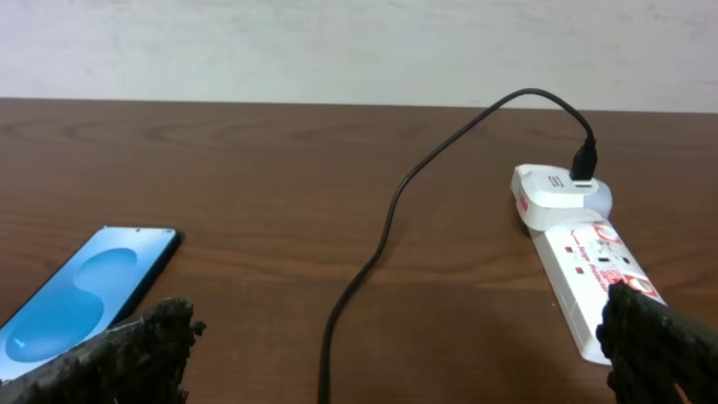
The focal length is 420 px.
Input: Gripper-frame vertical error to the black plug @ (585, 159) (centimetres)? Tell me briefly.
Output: Shift 4.9 centimetres down.
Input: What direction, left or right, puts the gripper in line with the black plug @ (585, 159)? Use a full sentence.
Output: To bring the tool in line with the black plug @ (585, 159), nudge it right.
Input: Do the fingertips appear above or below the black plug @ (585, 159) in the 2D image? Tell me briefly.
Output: The fingertips appear below the black plug @ (585, 159) in the 2D image.
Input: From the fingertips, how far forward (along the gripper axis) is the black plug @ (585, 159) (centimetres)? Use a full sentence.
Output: The axial distance from the jaws to the black plug @ (585, 159) is 23.7 centimetres.
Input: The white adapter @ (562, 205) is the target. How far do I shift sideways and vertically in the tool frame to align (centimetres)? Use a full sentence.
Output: The gripper should go 13.8 centimetres to the right and 7.9 centimetres down.
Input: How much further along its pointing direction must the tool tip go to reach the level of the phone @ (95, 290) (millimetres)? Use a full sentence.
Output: The along-axis distance from the fingertips to the phone @ (95, 290) works out to 165 millimetres.
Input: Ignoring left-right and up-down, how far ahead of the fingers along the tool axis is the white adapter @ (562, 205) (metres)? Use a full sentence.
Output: Along where the gripper points, the separation between its tips and the white adapter @ (562, 205) is 0.216 metres.
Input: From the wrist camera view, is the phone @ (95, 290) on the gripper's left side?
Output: yes
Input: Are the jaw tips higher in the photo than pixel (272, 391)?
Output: Yes.
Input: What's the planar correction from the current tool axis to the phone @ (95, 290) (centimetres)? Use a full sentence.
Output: Move the gripper 21.1 centimetres to the left and 12.5 centimetres down.
